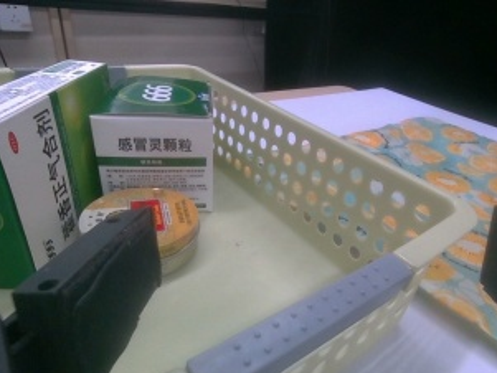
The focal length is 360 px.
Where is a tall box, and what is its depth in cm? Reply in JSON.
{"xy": [154, 122], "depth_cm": 23.0}
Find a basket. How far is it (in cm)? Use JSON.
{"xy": [324, 220], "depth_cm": 23.9}
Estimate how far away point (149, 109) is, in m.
0.235
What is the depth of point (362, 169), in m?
0.207
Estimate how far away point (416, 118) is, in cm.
54.6
